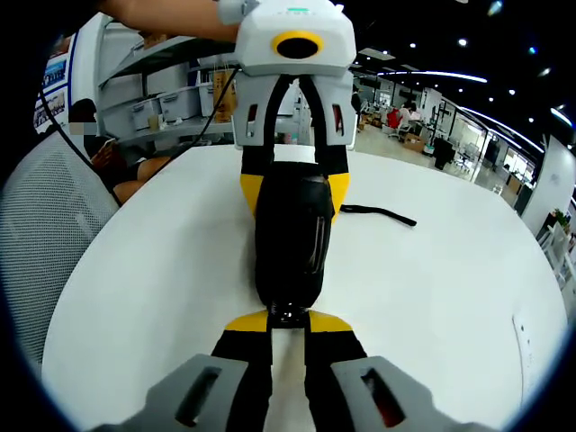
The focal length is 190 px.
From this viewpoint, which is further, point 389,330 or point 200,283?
point 200,283

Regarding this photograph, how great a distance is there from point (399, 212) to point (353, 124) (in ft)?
0.537

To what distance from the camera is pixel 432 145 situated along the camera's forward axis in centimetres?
326.4

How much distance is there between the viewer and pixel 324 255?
10.6 centimetres

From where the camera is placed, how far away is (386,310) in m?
0.128

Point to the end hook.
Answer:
(286, 315)

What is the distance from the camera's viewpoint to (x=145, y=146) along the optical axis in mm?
1246

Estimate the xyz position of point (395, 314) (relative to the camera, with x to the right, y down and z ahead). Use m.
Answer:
(0.085, 0.076, 0.125)

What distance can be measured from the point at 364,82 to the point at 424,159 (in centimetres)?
311.1

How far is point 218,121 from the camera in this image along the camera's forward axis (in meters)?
0.818

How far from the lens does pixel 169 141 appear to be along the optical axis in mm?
1586

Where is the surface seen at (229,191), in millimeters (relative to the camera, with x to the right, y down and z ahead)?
(-85, -42, 251)

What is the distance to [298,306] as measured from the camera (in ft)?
0.369

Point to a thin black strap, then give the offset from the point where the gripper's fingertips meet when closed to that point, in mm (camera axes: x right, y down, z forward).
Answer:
[360,209], offset (83, -77, 101)

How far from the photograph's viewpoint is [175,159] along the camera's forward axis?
13.97 inches

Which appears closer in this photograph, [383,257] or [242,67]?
[242,67]

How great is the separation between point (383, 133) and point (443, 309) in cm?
528.5

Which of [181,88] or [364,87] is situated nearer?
[181,88]

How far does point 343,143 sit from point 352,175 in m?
0.198
